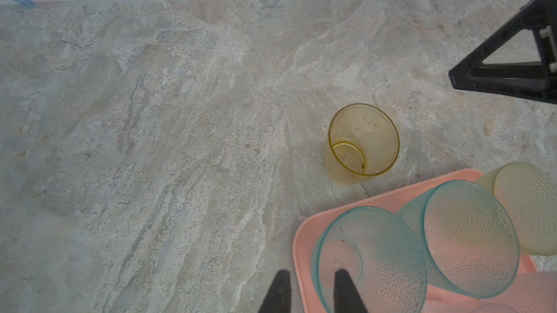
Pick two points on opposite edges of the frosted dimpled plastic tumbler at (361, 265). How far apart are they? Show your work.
True span ≈ 8.1 cm
Edge pixels: (316, 245), (425, 294)
Apparent span = √((425 - 316)² + (294 - 245)²) = 120 px
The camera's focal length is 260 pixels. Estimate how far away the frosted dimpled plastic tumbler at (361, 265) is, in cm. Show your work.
Distance = focal length · true span / apparent span = 260 · 8.1 / 120 = 17.6 cm
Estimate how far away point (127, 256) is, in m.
0.26
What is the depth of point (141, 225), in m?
0.28
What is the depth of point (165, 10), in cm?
38.2
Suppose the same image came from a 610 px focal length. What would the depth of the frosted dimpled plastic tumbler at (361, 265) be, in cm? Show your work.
Distance = focal length · true span / apparent span = 610 · 8.1 / 120 = 41.2 cm
